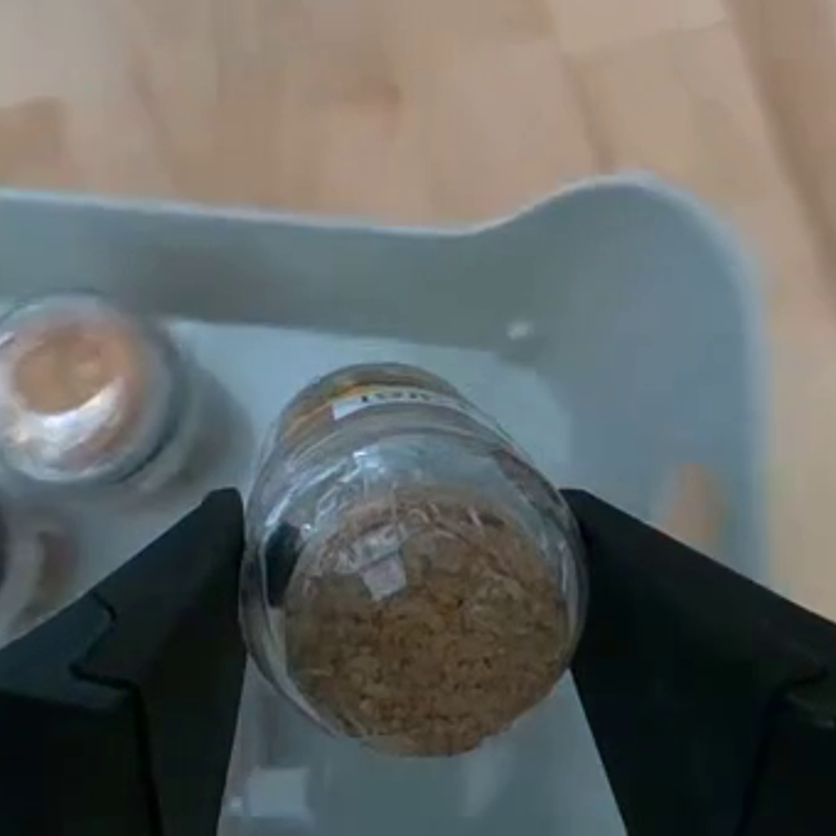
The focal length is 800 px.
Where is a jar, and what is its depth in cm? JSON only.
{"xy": [414, 579], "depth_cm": 8.0}
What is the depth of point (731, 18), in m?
0.220
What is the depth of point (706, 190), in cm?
20.8
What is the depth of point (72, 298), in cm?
14.6
